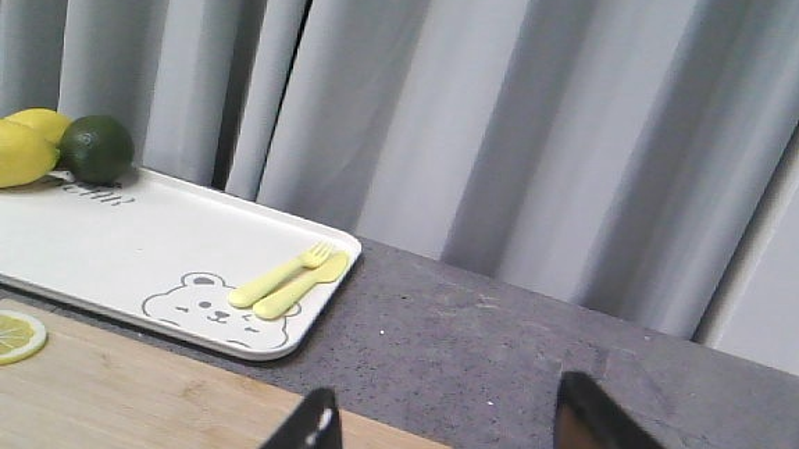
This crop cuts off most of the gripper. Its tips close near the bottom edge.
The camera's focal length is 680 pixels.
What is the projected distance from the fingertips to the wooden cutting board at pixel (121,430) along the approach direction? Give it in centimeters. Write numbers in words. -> twenty-three centimetres
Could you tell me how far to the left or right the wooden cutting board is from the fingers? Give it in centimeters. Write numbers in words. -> left nineteen centimetres
